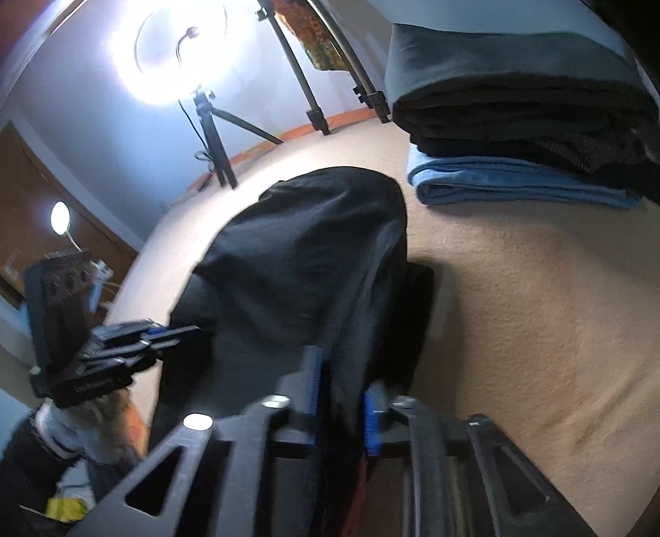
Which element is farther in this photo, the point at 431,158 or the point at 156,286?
the point at 156,286

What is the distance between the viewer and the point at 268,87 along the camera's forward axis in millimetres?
397

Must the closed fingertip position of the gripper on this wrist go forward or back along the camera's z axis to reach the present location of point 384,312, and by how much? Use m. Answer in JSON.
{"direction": "back", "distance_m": 0.020}

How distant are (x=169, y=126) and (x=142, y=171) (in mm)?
389

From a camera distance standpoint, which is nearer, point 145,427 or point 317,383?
point 317,383

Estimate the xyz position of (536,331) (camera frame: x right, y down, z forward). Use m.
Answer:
(0.114, 0.026, 0.106)

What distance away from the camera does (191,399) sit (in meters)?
0.160

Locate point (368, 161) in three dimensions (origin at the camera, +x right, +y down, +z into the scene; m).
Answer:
(0.042, -0.140, 0.266)

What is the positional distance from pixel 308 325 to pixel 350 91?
446 millimetres

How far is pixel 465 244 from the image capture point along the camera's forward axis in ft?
0.511

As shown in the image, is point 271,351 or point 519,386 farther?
point 271,351

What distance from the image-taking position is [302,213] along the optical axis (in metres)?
0.145

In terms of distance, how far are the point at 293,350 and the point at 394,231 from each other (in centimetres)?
8.1

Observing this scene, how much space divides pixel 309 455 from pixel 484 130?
7.55 inches

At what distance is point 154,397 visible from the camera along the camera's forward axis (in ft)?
0.741

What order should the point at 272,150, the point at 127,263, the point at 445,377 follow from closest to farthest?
the point at 445,377 < the point at 272,150 < the point at 127,263

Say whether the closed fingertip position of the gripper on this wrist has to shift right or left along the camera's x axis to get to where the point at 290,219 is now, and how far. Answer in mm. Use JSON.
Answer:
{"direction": "left", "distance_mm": 26}

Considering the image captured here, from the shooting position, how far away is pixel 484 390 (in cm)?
10.6

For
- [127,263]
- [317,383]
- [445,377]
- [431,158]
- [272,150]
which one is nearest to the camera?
[317,383]

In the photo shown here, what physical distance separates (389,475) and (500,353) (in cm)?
8.7

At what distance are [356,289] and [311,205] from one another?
2.32 inches

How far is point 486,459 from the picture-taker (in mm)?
48

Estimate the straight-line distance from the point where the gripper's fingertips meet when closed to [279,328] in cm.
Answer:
3.4

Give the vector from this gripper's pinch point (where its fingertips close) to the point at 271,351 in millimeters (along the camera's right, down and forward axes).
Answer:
(-35, 2, 10)

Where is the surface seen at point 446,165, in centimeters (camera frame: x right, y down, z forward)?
(8.7, -8.9, 16.3)

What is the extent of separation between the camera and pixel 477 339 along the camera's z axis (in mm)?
122

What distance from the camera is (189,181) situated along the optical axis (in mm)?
769
